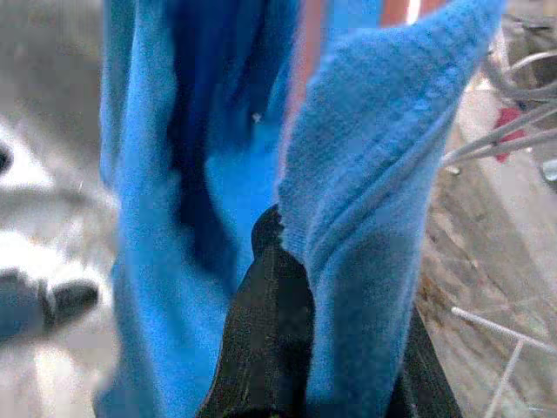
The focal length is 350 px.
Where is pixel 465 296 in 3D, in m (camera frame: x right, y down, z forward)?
(0.588, 0.286, 1.108)

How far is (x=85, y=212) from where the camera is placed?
728 mm

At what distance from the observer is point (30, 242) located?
0.681 metres

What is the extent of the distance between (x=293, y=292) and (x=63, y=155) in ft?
2.673

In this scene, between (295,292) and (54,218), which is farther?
(54,218)

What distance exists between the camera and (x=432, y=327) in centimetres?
103.5

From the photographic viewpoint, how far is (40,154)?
719mm

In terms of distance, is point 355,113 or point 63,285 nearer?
point 355,113

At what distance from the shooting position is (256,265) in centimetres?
7.1

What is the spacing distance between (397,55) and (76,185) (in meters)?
0.806

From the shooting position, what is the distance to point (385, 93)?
5.5cm

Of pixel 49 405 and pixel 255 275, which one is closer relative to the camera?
pixel 255 275

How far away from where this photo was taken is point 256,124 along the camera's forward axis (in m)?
0.192

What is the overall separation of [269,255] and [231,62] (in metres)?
0.131

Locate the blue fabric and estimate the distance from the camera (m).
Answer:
(365, 200), 0.054 m

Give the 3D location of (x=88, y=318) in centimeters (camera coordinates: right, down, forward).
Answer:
(-37.1, 22.2, 69.6)

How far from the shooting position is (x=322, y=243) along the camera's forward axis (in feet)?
0.187

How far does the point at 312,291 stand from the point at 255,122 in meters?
0.145
